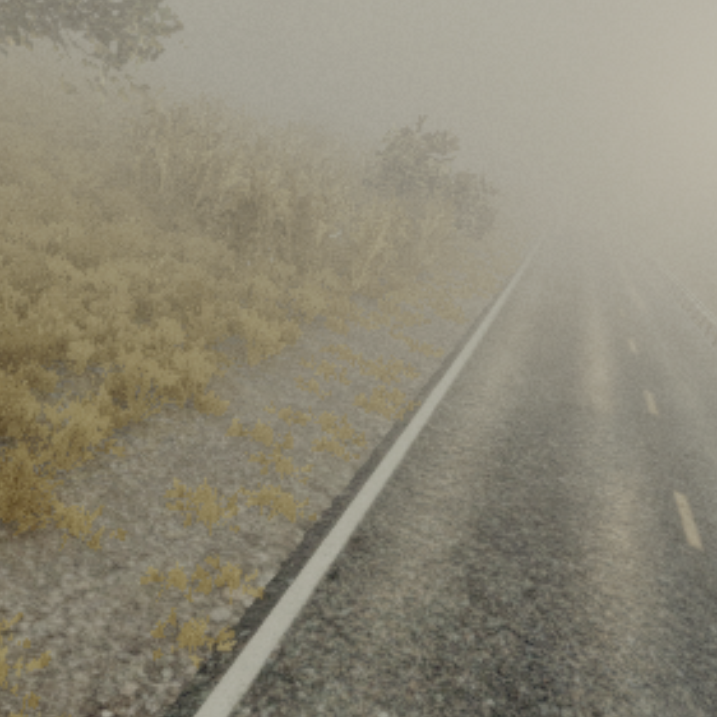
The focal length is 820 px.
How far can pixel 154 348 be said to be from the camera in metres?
9.54

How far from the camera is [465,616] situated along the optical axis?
631 cm

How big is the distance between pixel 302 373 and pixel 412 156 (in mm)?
15733

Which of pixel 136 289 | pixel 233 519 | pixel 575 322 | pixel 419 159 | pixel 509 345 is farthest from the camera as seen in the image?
pixel 419 159

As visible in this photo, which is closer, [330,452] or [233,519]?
[233,519]

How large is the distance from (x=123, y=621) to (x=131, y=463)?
215cm

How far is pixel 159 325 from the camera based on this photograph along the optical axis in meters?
9.49

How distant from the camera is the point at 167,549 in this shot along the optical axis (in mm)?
6244

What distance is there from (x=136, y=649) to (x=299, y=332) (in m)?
7.45

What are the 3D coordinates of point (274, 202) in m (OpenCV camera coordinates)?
(-1.43, -2.70, 14.74)

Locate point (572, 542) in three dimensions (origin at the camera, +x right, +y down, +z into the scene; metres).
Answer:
(2.24, 1.92, 8.23)

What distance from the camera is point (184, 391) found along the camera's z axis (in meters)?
8.88

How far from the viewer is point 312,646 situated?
5.43 meters

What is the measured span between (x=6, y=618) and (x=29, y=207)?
912cm

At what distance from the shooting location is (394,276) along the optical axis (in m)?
18.0

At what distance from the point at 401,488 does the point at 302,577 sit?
226 cm

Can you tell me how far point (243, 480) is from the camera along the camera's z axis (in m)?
7.67

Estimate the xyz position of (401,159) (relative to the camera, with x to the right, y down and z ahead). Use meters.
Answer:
(1.45, -6.14, 25.88)

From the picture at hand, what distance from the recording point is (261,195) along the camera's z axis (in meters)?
14.9

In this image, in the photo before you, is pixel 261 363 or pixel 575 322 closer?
pixel 261 363

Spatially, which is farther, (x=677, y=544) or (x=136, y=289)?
(x=136, y=289)

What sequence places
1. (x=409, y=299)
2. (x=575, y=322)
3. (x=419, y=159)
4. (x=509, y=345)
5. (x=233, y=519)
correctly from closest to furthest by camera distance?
(x=233, y=519) < (x=509, y=345) < (x=409, y=299) < (x=575, y=322) < (x=419, y=159)
